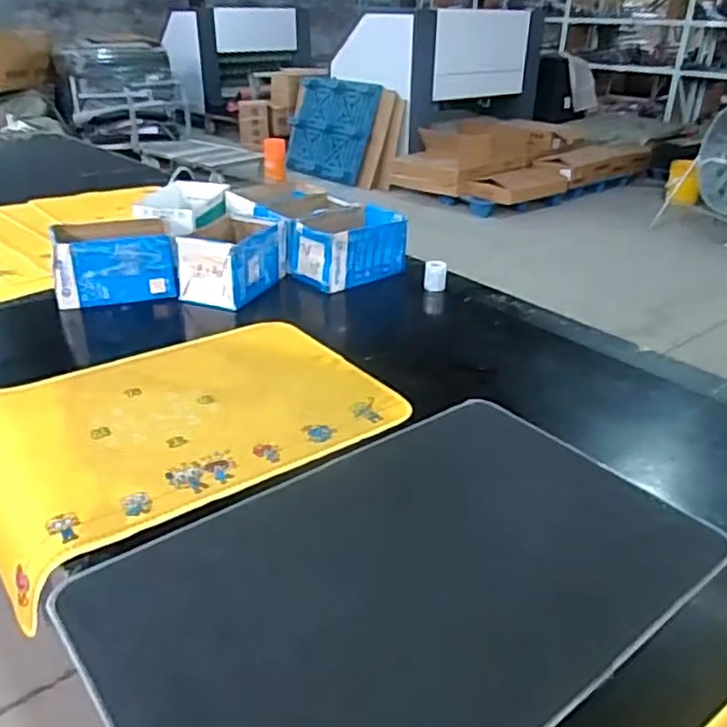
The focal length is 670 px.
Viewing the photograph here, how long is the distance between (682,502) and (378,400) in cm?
53.8

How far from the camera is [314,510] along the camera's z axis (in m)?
1.014

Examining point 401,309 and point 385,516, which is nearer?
point 385,516

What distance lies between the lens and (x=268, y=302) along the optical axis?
1.847m

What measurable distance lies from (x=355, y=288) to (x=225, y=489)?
865 millimetres

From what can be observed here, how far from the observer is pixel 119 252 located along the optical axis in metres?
1.603

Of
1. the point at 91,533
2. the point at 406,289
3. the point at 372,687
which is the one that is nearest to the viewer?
the point at 372,687

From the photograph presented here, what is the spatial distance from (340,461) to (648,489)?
48.9 cm

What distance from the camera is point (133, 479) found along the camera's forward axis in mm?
1026

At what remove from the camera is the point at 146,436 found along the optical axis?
1143mm

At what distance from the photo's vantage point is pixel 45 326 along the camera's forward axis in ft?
5.208

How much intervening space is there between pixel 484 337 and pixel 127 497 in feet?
2.866

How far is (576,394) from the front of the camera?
1334mm

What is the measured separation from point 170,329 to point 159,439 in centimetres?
64.1

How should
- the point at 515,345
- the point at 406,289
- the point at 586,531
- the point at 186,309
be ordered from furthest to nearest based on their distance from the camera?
the point at 406,289 > the point at 186,309 > the point at 515,345 > the point at 586,531

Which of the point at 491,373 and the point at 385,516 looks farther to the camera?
the point at 491,373

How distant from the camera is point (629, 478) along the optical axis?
3.530 ft

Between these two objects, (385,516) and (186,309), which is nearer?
(385,516)

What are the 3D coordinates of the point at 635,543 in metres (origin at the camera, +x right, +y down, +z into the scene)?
(0.412, 0.273, 1.010)

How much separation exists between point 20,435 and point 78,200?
1.583m

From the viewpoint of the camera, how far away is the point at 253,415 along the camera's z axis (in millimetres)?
1205

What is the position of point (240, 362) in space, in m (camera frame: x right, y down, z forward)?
(-0.257, -0.003, 1.391)

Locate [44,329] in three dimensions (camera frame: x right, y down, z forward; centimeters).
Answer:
(-75.6, -8.2, 158.3)
